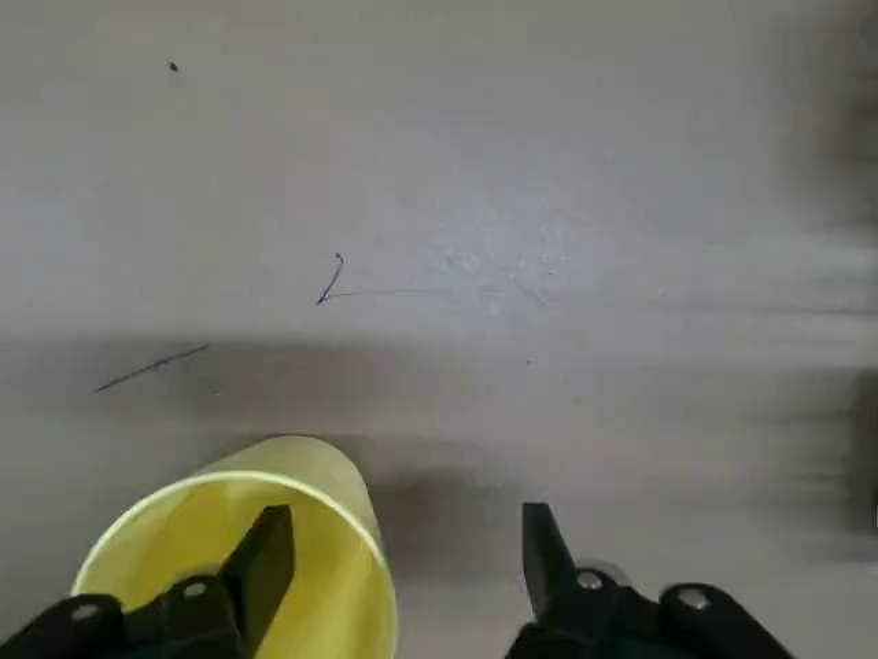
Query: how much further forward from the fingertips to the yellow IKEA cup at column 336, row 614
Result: 0.01m
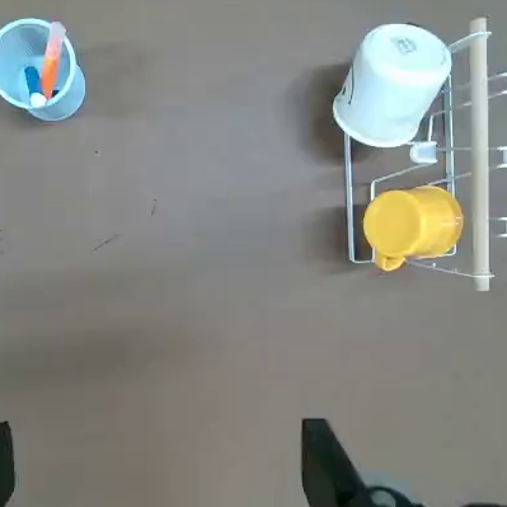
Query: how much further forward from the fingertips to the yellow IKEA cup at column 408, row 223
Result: 0.32m
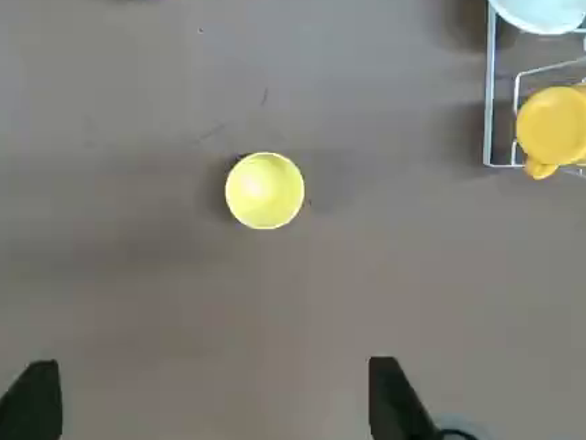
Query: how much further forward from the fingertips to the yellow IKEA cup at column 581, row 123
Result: 0.28m
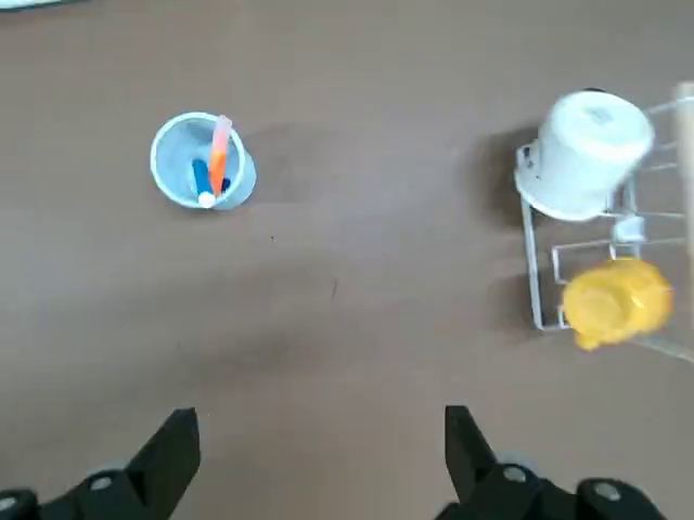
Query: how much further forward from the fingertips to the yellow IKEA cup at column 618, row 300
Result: 0.21m
